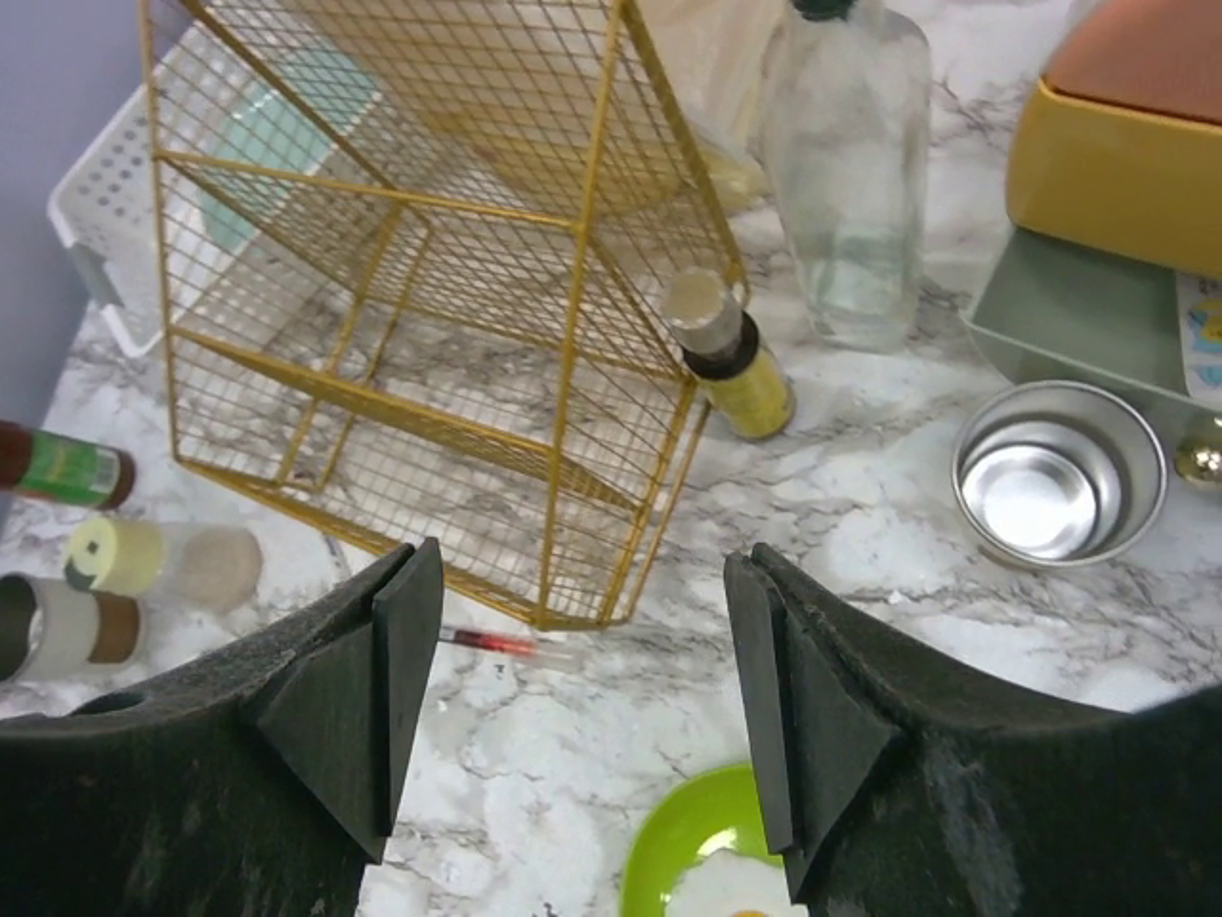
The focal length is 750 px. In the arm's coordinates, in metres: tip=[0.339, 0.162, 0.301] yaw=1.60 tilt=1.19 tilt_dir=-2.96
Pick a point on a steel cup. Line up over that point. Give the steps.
Steel cup: pixel (1054, 474)
Going straight down, the gripper lands at: (792, 641)
Offset right in the picture ≈ 0.138 m
Offset up in the picture ≈ 0.077 m
Picture right, in the arm's axes = (cos(yaw), sin(yaw)) = (cos(1.60), sin(1.60)) = (-0.029, 1.000)
Picture up, in the arm's axes = (-sin(yaw), cos(yaw)) = (-1.000, -0.029)
Move = offset right × picture right + offset up × picture up = 0.138 × (-0.029, 1.000) + 0.077 × (-1.000, -0.029) = (-0.081, 0.136) m
Goal = tip + move = (0.339, 0.162) + (-0.081, 0.136) = (0.258, 0.298) m
Distance to move = √((-0.081)² + 0.136²) = 0.158 m
Lined up before moving (within 0.02 m)? 0.158 ≥ 0.02, so no
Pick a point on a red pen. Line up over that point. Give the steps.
Red pen: pixel (503, 646)
Going straight down, the gripper lands at: (792, 641)
Offset right in the picture ≈ -0.172 m
Offset up in the picture ≈ 0.002 m
Picture right, in the arm's axes = (cos(yaw), sin(yaw)) = (cos(1.60), sin(1.60)) = (-0.029, 1.000)
Picture up, in the arm's axes = (-sin(yaw), cos(yaw)) = (-1.000, -0.029)
Move = offset right × picture right + offset up × picture up = -0.172 × (-0.029, 1.000) + 0.002 × (-1.000, -0.029) = (0.003, -0.172) m
Goal = tip + move = (0.339, 0.162) + (0.003, -0.172) = (0.342, -0.010) m
Distance to move = √(0.003² + (-0.172)²) = 0.172 m
Lined up before moving (within 0.02 m)? 0.172 ≥ 0.02, so no
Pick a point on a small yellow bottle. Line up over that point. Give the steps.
Small yellow bottle: pixel (736, 362)
Going straight down, the gripper lands at: (792, 641)
Offset right in the picture ≈ -0.001 m
Offset up in the picture ≈ 0.116 m
Picture right, in the arm's axes = (cos(yaw), sin(yaw)) = (cos(1.60), sin(1.60)) = (-0.029, 1.000)
Picture up, in the arm's axes = (-sin(yaw), cos(yaw)) = (-1.000, -0.029)
Move = offset right × picture right + offset up × picture up = -0.001 × (-0.029, 1.000) + 0.116 × (-1.000, -0.029) = (-0.116, -0.004) m
Goal = tip + move = (0.339, 0.162) + (-0.116, -0.004) = (0.223, 0.158) m
Distance to move = √((-0.116)² + (-0.004)²) = 0.116 m
Lined up before moving (within 0.02 m)? 0.116 ≥ 0.02, so no
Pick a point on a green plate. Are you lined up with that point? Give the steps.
Green plate: pixel (671, 854)
Going straight down, the gripper lands at: (792, 641)
Offset right in the picture ≈ -0.071 m
Offset up in the picture ≈ -0.109 m
Picture right, in the arm's axes = (cos(yaw), sin(yaw)) = (cos(1.60), sin(1.60)) = (-0.029, 1.000)
Picture up, in the arm's axes = (-sin(yaw), cos(yaw)) = (-1.000, -0.029)
Move = offset right × picture right + offset up × picture up = -0.071 × (-0.029, 1.000) + (-0.109) × (-1.000, -0.029) = (0.111, -0.068) m
Goal = tip + move = (0.339, 0.162) + (0.111, -0.068) = (0.450, 0.094) m
Distance to move = √(0.111² + (-0.068)²) = 0.130 m
Lined up (within 0.02 m)? 0.130 ≥ 0.02, so no
